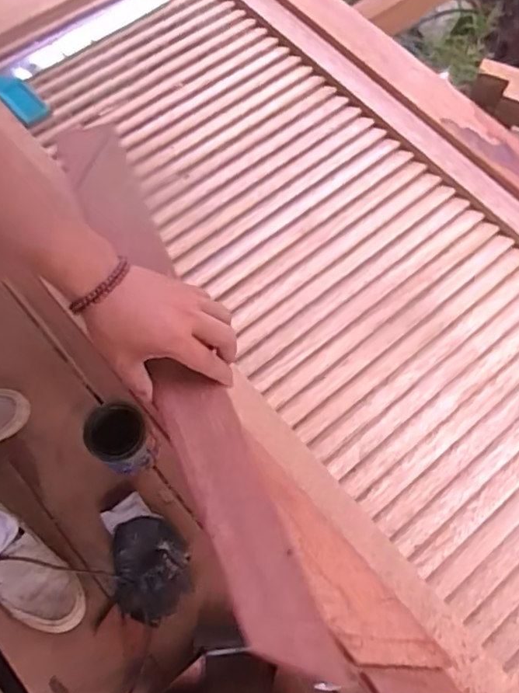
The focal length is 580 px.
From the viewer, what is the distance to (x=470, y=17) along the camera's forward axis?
7.880 ft

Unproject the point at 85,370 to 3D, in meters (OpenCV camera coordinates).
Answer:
(-0.352, 0.050, 1.191)

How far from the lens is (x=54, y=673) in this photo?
3.157 ft

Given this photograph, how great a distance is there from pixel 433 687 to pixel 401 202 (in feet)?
1.812

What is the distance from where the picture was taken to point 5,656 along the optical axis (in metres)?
0.975

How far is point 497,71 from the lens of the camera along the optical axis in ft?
7.017

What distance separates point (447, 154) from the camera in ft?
2.506

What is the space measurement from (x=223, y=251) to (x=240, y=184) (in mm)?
110

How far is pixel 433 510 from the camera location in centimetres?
59.3

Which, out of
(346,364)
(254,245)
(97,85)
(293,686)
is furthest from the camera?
(293,686)

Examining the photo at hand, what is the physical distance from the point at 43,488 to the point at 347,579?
0.749 meters

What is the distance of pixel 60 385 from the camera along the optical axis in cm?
119.2

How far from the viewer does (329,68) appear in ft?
2.755

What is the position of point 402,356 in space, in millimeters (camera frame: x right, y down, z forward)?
(166, 12, 664)

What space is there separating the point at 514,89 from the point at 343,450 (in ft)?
6.451

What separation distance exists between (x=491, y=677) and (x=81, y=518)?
2.543 feet

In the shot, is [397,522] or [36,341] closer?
[397,522]

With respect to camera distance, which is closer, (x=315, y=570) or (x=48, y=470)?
(x=315, y=570)

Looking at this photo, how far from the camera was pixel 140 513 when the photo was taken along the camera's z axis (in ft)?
3.506

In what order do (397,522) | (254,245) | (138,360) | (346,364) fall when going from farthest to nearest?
1. (254,245)
2. (346,364)
3. (397,522)
4. (138,360)

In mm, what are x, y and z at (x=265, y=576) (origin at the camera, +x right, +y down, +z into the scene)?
(5, 194, 485)

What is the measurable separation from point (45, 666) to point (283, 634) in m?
0.691

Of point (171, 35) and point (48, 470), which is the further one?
point (48, 470)
